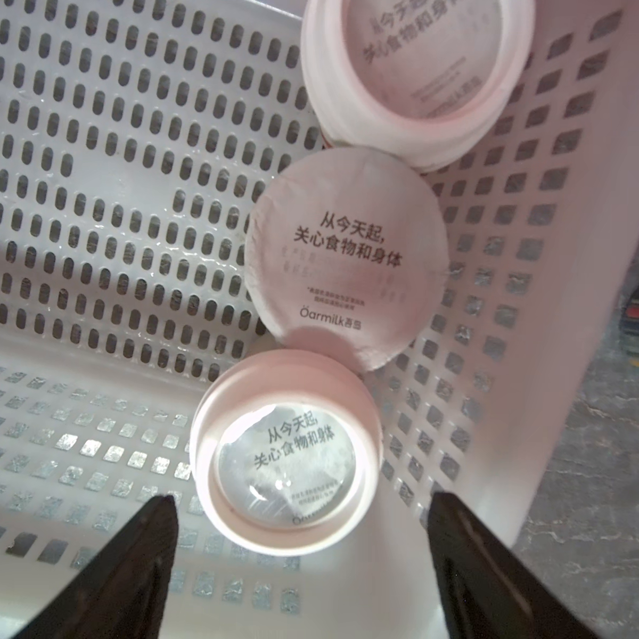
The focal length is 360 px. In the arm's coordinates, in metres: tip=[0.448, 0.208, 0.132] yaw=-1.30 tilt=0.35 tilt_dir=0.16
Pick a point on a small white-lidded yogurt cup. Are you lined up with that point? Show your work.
Small white-lidded yogurt cup: at (284, 429)
Where the gripper would land: (295, 438)
Error right in the image ≈ -0.004 m
Error up in the image ≈ 0.003 m
Image right, in the arm's axes = (cos(yaw), sin(yaw)) = (cos(-1.30), sin(-1.30)) = (0.267, -0.964)
Image up, in the arm's axes = (-sin(yaw), cos(yaw)) = (0.964, 0.267)
Move = error right × image right + error up × image up = -0.004 × (0.267, -0.964) + 0.003 × (0.964, 0.267) = (0.002, 0.005) m
Goal = tip + move = (0.448, 0.208) + (0.002, 0.005) = (0.450, 0.213) m
Distance to move = √(0.002² + 0.005²) = 0.005 m
Lined up (within 0.02 m)? 0.005 < 0.02, so yes
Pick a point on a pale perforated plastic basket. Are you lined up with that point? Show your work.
Pale perforated plastic basket: at (39, 154)
Where the gripper would land: (295, 438)
Error right in the image ≈ -0.127 m
Error up in the image ≈ 0.113 m
Image right, in the arm's axes = (cos(yaw), sin(yaw)) = (cos(-1.30), sin(-1.30)) = (0.267, -0.964)
Image up, in the arm's axes = (-sin(yaw), cos(yaw)) = (0.964, 0.267)
Move = error right × image right + error up × image up = -0.127 × (0.267, -0.964) + 0.113 × (0.964, 0.267) = (0.075, 0.153) m
Goal = tip + move = (0.448, 0.208) + (0.075, 0.153) = (0.523, 0.361) m
Distance to move = √(0.075² + 0.153²) = 0.170 m
Lined up (within 0.02 m)? 0.170 ≥ 0.02, so no
